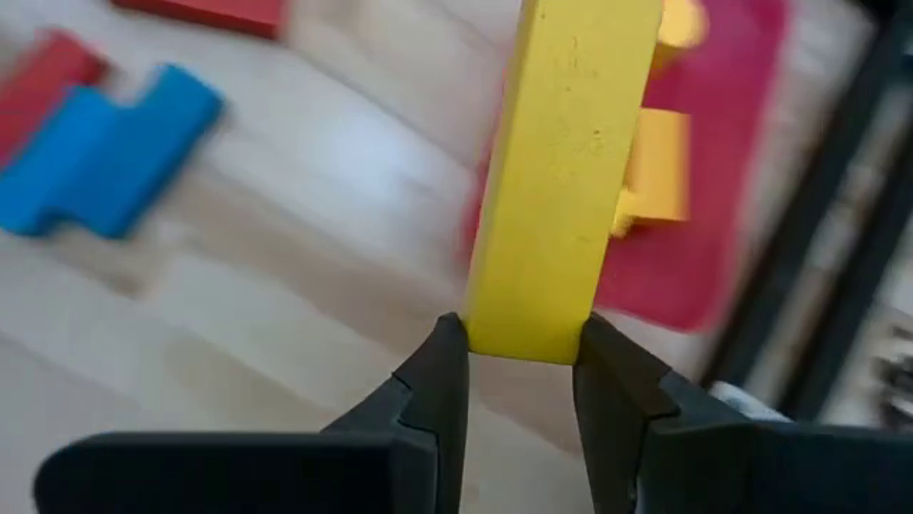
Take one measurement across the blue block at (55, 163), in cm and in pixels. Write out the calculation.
Physical size ≈ 2.6 cm
Opposite edges: (26, 146), (76, 176)
Size in pixels = √((76 - 26)² + (176 - 146)²) = 58 px
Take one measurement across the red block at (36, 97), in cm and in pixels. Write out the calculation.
Physical size ≈ 2.5 cm
Opposite edges: (13, 72), (51, 113)
Size in pixels = √((51 - 13)² + (113 - 72)²) = 56 px
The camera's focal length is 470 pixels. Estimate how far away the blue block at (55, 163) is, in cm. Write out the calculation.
Depth = focal length × physical size / size in pixels = 470 × 2.6 / 58 = 21.1 cm
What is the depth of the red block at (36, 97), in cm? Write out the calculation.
Depth = focal length × physical size / size in pixels = 470 × 2.5 / 56 = 21.0 cm
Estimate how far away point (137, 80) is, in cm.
24.0
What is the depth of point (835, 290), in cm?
29.7
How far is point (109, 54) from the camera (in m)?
0.239
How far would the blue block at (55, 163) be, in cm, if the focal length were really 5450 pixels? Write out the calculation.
Depth = focal length × physical size / size in pixels = 5450 × 2.6 / 58 = 244.3 cm
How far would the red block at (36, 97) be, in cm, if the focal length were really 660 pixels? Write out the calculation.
Depth = focal length × physical size / size in pixels = 660 × 2.5 / 56 = 29.5 cm
